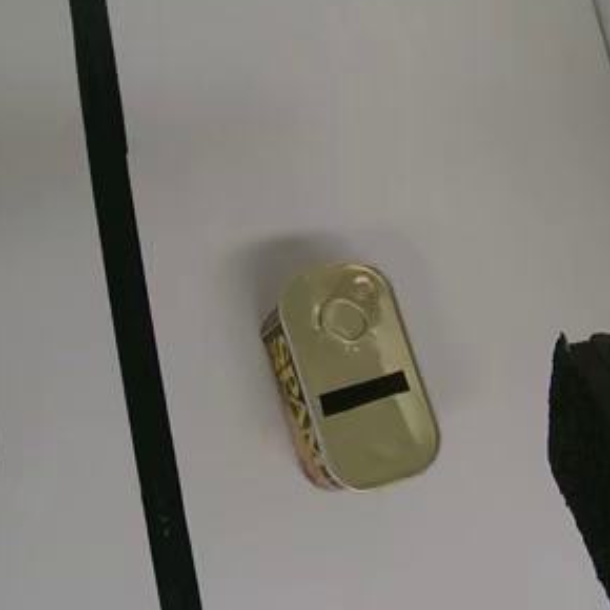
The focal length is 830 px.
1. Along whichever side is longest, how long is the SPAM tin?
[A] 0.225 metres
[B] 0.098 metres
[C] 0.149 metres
B
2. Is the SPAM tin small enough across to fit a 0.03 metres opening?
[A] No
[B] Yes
A
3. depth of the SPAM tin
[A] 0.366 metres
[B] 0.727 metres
A
